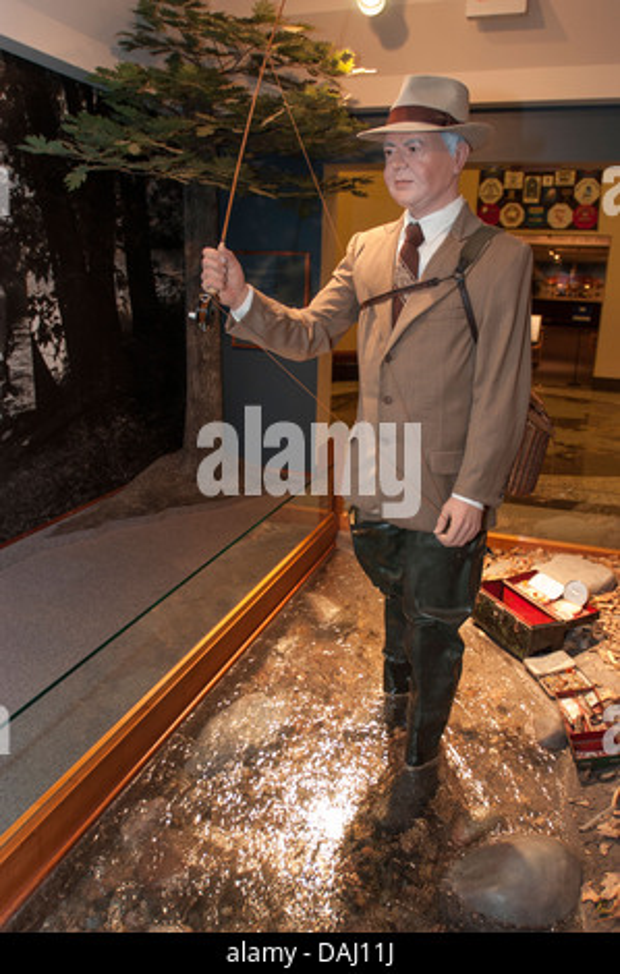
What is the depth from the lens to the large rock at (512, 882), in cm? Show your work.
Edge pixels: (441, 884), (582, 884)
Real span across the line of sight ≈ 33.2 cm
Span in pixels = 582 - 441 = 141 px
Focal length ≈ 680 px
Depth = focal length × real span / span in pixels = 680 × 33.2 / 141 = 160.1 cm
